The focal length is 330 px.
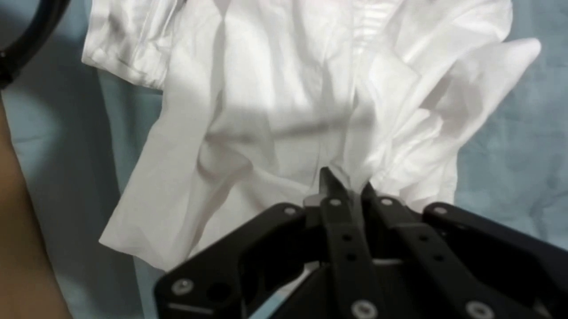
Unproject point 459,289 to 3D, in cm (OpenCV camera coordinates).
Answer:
(4.0, 3.0, 7.5)

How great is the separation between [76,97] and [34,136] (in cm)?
6.5

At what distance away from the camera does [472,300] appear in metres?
0.072

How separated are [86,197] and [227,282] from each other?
1.263 ft

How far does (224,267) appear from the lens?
3.63 inches

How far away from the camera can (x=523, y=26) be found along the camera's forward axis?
415 millimetres

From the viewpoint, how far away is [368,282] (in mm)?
78

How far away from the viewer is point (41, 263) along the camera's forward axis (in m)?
0.395

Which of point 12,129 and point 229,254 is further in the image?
point 12,129

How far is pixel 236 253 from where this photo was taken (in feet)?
0.321

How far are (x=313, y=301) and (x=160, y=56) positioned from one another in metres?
0.329

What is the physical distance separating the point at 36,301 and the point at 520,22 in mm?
686

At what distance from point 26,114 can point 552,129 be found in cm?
67.1

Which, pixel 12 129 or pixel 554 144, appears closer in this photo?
pixel 12 129

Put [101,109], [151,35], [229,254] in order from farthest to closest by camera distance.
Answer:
1. [101,109]
2. [151,35]
3. [229,254]

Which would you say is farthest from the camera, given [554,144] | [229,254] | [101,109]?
[554,144]

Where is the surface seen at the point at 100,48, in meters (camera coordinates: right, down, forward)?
(-0.179, -0.108, 0.315)

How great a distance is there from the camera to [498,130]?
44.9cm

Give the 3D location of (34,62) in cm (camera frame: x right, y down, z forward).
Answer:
(-27.9, -10.9, 36.1)

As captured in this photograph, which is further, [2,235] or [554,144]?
[554,144]

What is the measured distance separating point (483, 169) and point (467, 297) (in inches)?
17.92

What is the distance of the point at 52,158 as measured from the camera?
38.2 centimetres

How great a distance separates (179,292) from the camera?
83mm
